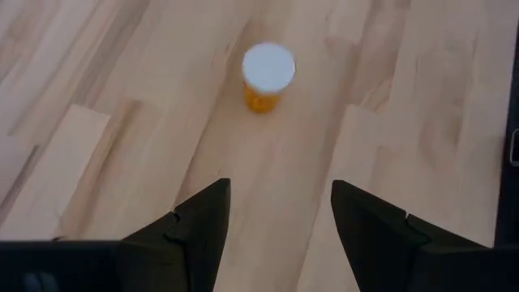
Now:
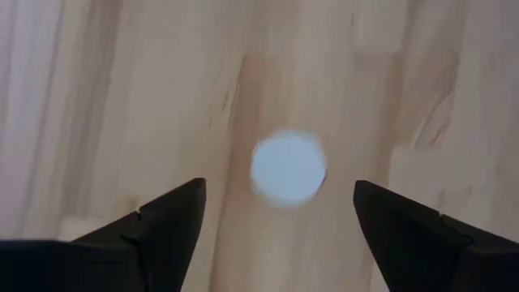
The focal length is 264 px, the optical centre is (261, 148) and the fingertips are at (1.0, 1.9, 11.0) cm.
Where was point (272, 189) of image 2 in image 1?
[256, 80]
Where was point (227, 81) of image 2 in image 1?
[232, 35]
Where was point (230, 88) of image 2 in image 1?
[232, 41]
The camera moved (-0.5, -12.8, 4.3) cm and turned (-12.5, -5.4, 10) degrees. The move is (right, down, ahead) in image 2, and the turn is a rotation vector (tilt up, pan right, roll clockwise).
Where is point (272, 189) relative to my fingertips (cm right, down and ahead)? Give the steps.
Match in image 1: (256, 80)
Lens distortion: small
Corrected for the turn = (256, 80) rotated by (12.5, 5.4, -10) degrees = (263, 14)
Disparity in y = 14 − 189 = -175 px
Pixels from centre = 14 − 148 = -134 px
Depth = (focal length × move down − pixels from centre × move ahead) / disparity = (264 × (-12.8) − (-134) × 4.3) / (-175) = (-3379.2 − (-576.2)) / (-175) = -2803 / (-175) = 16.0 cm
Right of the camera = (x − centre x) × depth / focal length = (272 − 261) × 16.0 / 264 = 0.7 cm
Down from the camera = (y − centre y) × depth / focal length = (189 − 148) × 16.0 / 264 = 2.5 cm
From the fingertips = (right, down, depth) − fingertips = (0.7, 2.5, 16.0) − (1.0, 1.9, 11.0) = (-0.3, 0.6, 5.0) cm
If I closed now, would that point be between the fingertips? no
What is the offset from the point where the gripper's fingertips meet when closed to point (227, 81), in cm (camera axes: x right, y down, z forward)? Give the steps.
Match in image 1: (232, 35)
Lens distortion: small
Corrected for the turn = (232, 35) rotated by (12.5, 5.4, -10) degrees = (228, -34)
Disparity in y = -34 − 81 = -115 px
Pixels from centre = -34 − 148 = -182 px
Depth = (focal length × move down − pixels from centre × move ahead) / disparity = (264 × (-12.8) − (-182) × 4.3) / (-115) = (-3379.2 − (-782.6)) / (-115) = -2596.6 / (-115) = 22.6 cm
Right of the camera = (x − centre x) × depth / focal length = (227 − 261) × 22.6 / 264 = -2.9 cm
Down from the camera = (y − centre y) × depth / focal length = (81 − 148) × 22.6 / 264 = -5.7 cm
From the fingertips = (right, down, depth) − fingertips = (-2.9, -5.7, 22.6) − (1.0, 1.9, 11.0) = (-3.9, -7.6, 11.6) cm
If I closed now, would that point be between the fingertips? no
